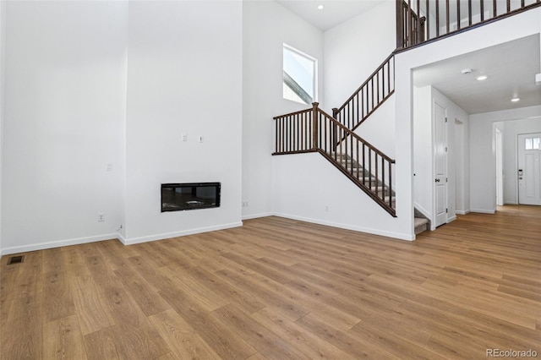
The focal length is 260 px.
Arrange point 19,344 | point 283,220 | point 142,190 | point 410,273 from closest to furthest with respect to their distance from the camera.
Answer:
point 19,344
point 410,273
point 142,190
point 283,220

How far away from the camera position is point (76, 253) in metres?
3.32

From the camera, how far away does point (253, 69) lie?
234 inches

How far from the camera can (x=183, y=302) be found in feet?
6.67

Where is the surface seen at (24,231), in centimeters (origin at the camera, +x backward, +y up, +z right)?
(-337, -66, -317)

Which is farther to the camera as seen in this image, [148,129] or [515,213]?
[515,213]

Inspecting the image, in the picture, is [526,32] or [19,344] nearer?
[19,344]

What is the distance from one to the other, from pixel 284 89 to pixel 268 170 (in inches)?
87.6

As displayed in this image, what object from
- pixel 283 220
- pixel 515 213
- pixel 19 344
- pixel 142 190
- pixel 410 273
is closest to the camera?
pixel 19 344

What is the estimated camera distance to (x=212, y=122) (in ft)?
15.1

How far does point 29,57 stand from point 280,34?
5.03m

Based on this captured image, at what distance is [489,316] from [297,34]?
703 cm

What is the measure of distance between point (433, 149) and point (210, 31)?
444 cm

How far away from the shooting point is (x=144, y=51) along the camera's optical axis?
3852mm

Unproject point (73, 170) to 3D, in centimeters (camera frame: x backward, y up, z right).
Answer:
(-368, 14, -277)

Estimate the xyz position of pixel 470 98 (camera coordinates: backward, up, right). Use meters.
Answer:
(-5.30, 1.65, 4.05)

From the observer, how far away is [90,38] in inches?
150

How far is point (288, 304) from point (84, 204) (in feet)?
11.1

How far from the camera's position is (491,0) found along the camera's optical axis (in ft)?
19.6

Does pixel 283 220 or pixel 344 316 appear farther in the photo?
pixel 283 220

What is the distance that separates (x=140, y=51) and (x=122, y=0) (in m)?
0.96

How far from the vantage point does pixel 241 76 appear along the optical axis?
498 cm

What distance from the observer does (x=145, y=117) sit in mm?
3877
